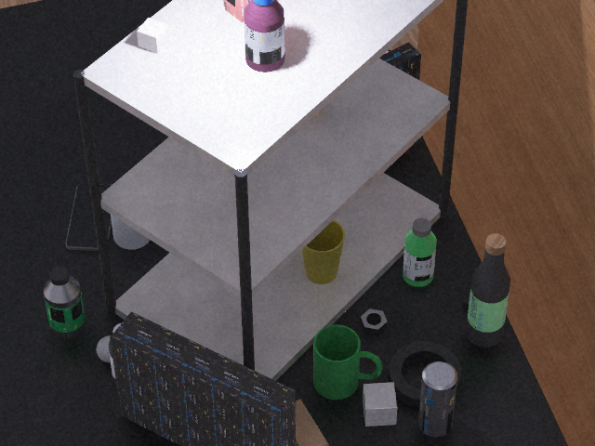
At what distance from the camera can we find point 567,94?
115.34 inches

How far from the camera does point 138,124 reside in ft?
10.286

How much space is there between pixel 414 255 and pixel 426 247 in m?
0.025

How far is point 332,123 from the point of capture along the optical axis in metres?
2.747

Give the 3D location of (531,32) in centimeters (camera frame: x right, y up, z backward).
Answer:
(40.7, 33.3, -303.7)

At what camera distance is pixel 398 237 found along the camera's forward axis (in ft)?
9.639

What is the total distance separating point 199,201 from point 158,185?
0.234ft

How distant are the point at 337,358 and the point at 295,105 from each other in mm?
534

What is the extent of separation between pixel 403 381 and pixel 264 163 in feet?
1.337

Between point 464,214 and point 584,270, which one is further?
point 464,214

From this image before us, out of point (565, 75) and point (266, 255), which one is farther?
point (565, 75)

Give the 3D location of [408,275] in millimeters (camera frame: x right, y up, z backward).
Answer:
(183, -87, -2878)

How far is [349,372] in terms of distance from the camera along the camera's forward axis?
106.14 inches

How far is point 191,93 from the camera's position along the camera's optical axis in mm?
2420

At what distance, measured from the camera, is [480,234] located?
3.616 m

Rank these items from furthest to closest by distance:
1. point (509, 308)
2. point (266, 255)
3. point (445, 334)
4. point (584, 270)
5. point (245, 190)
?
point (509, 308) > point (584, 270) > point (445, 334) > point (266, 255) > point (245, 190)

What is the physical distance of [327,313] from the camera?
9.295ft
